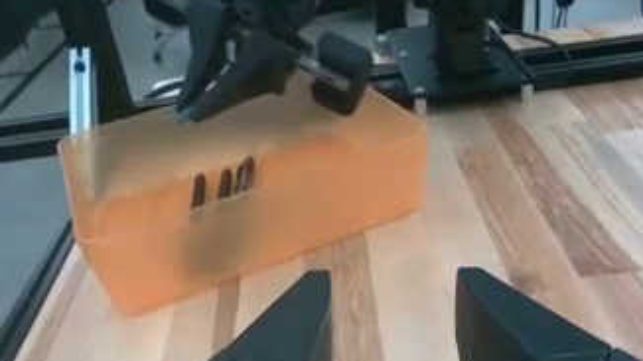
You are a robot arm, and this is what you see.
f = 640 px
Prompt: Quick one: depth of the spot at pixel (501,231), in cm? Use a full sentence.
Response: In this image, the depth of the spot at pixel (501,231) is roughly 45.2 centimeters.

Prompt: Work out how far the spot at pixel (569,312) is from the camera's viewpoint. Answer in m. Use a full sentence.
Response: The camera sees the spot at pixel (569,312) at a depth of 0.374 meters.

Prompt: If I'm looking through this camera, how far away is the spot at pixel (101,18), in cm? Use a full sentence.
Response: The distance between the lens and the spot at pixel (101,18) is 60.1 centimeters.

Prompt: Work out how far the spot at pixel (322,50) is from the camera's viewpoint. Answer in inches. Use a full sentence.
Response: Seen from the camera, the spot at pixel (322,50) lies at a depth of 17.7 inches.

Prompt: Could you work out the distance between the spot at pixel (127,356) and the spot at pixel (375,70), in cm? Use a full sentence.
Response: The real-world distance between the spot at pixel (127,356) and the spot at pixel (375,70) is approximately 41.6 centimeters.

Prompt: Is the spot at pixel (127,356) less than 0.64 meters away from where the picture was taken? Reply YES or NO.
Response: YES

